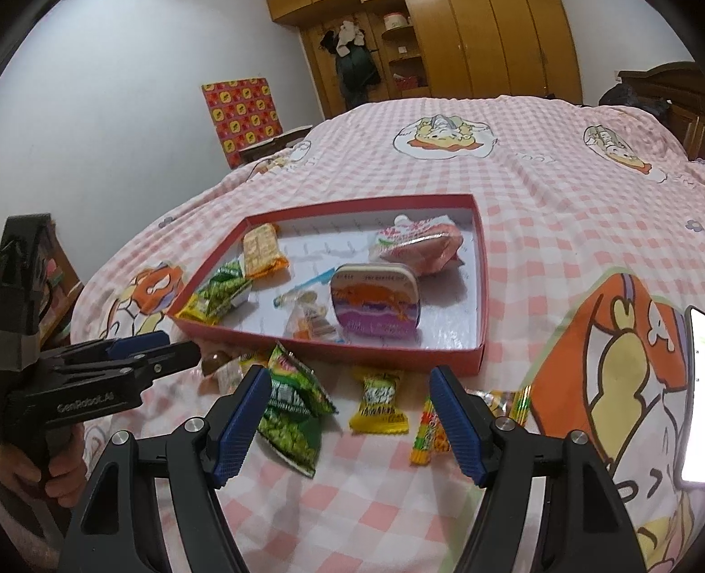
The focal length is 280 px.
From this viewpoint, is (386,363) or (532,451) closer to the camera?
(532,451)

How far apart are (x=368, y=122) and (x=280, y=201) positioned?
0.516 metres

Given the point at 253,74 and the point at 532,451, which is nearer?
the point at 532,451

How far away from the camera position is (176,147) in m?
1.435

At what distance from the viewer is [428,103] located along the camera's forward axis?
78.1cm

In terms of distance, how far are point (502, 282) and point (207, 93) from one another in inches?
93.31

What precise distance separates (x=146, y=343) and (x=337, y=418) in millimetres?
166

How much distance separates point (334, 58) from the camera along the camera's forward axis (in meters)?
2.589

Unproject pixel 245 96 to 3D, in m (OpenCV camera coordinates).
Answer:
(-0.950, -1.706, 1.919)

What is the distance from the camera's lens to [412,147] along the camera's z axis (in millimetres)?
600

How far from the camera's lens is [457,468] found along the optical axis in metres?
0.115

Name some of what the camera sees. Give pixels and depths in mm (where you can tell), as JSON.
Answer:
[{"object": "green pea packet", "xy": [292, 412], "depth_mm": 140}, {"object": "lit phone", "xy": [699, 399]}, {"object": "yellow candy", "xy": [380, 399], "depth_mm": 142}]

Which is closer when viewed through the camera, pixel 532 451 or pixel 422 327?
pixel 532 451

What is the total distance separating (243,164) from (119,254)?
6.202ft

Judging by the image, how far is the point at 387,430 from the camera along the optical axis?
0.139 metres

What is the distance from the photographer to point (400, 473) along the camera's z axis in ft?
0.397

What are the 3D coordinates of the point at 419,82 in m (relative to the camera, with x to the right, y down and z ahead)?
(0.726, -2.226, 2.368)

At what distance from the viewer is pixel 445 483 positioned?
4.33 inches
